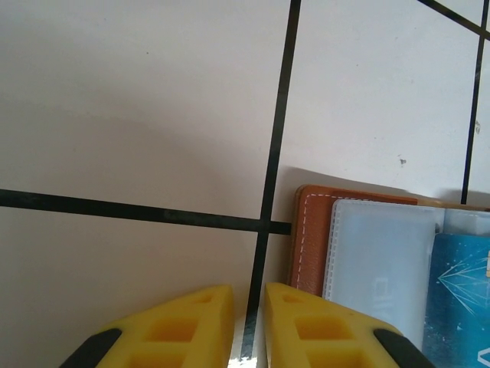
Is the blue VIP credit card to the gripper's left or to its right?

Right.

